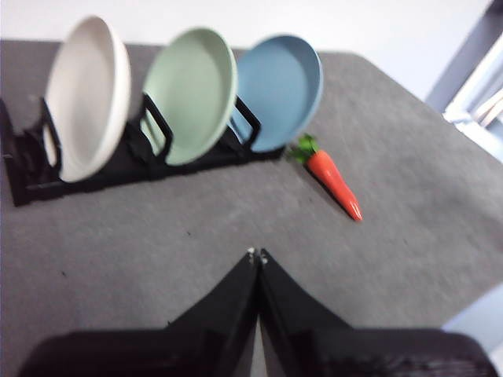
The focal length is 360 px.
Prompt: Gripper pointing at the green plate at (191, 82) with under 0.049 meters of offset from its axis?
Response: no

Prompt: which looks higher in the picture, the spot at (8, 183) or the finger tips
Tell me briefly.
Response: The spot at (8, 183) is higher in the picture.

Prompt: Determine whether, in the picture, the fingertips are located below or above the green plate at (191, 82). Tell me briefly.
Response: The fingertips appear below the green plate at (191, 82) in the picture.

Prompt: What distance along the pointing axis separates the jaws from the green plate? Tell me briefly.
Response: 0.434 meters along the approach axis.

